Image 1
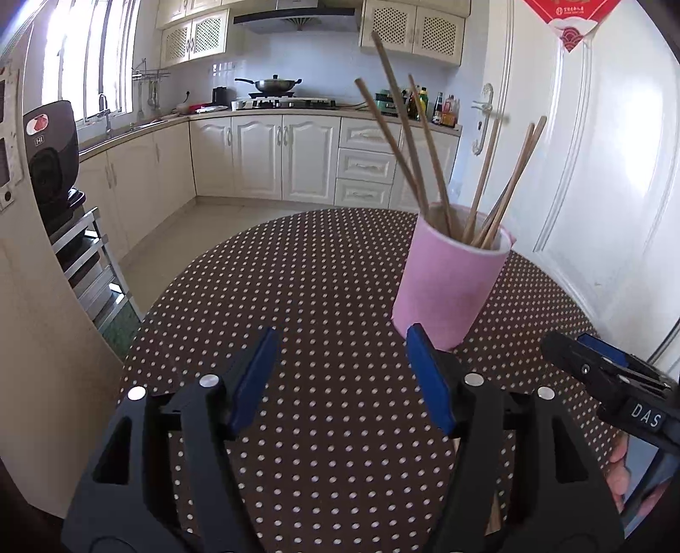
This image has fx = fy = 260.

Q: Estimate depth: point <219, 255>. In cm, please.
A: about 34.2 cm
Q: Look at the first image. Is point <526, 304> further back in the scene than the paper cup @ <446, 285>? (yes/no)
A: yes
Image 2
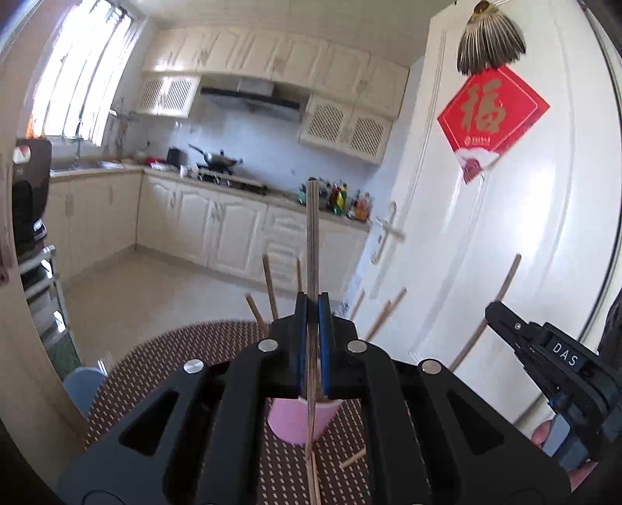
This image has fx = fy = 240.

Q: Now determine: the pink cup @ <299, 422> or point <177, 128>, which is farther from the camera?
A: point <177, 128>
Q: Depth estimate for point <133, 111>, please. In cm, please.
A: about 169.5 cm
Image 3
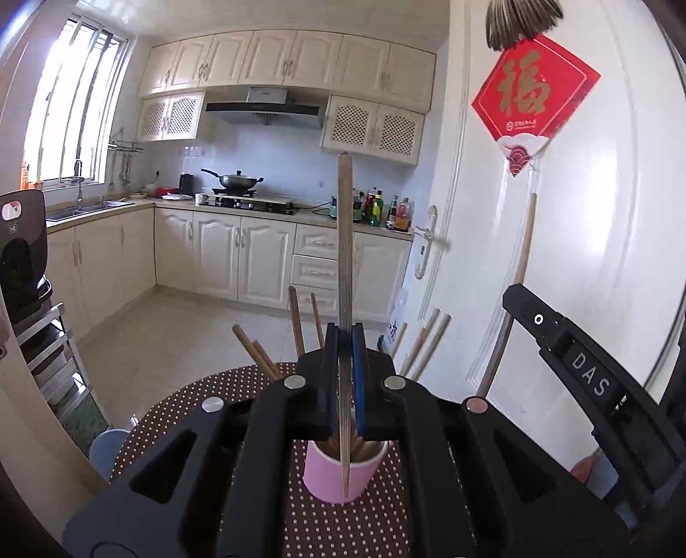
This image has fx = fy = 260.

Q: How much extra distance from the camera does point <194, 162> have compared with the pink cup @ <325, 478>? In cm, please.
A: about 184.7 cm
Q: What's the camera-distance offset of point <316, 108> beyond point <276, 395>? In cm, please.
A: about 160.7 cm
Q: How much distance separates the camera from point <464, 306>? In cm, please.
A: about 64.1 cm
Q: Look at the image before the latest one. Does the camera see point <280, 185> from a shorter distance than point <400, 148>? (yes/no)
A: no
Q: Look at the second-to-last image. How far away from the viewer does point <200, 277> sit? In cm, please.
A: about 191.0 cm
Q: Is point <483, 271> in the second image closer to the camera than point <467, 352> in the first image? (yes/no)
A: no
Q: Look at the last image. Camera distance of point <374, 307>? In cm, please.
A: about 201.3 cm
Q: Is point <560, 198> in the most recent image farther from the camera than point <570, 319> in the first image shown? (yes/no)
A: yes
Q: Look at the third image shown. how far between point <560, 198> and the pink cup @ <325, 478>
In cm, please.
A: about 55.4 cm
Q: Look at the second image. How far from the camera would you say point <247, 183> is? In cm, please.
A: about 197.7 cm
